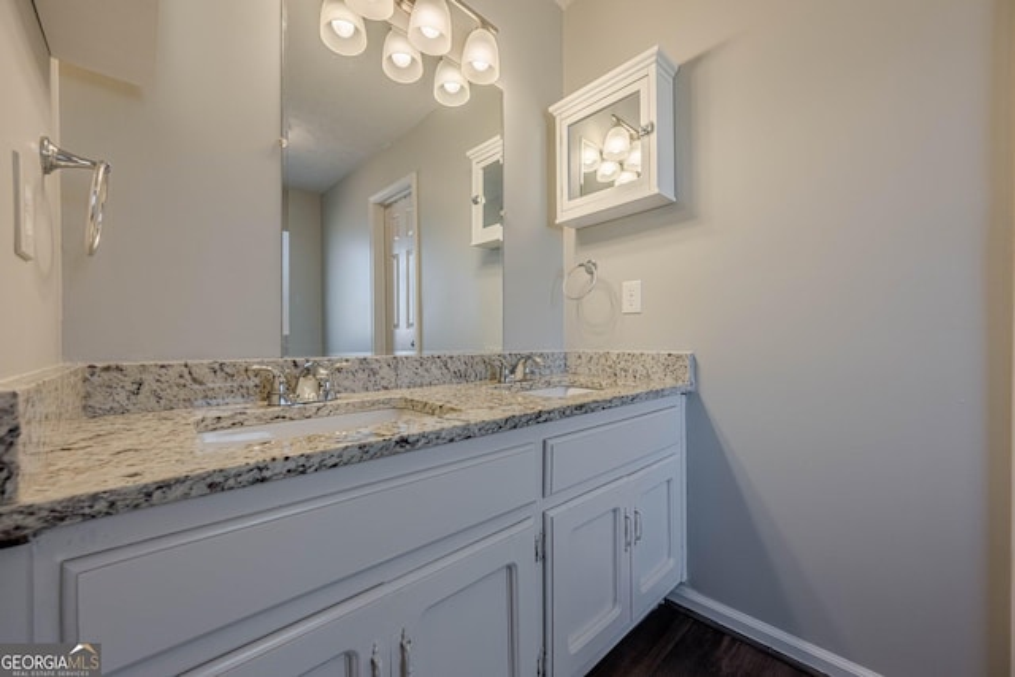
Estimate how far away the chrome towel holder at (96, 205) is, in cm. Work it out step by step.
Endpoints: (41, 136), (100, 242)
True span ≈ 22.8 cm
Span in the image = √((100 − 41)² + (242 − 136)²) = 121 px
Focal length ≈ 420 px
Depth = focal length × true span ÷ span in the image = 420 × 22.8 ÷ 121 = 79.1 cm
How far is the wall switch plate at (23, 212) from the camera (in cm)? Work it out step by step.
Endpoints: (21, 153), (23, 260)
True span ≈ 15.9 cm
Span in the image = √((23 − 21)² + (260 − 153)²) = 107 px
Depth = focal length × true span ÷ span in the image = 420 × 15.9 ÷ 107 = 62.4 cm
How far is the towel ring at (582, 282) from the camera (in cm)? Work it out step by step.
Endpoints: (580, 261), (580, 299)
True span ≈ 15.8 cm
Span in the image = 299 − 261 = 38 px
Depth = focal length × true span ÷ span in the image = 420 × 15.8 ÷ 38 = 174.6 cm
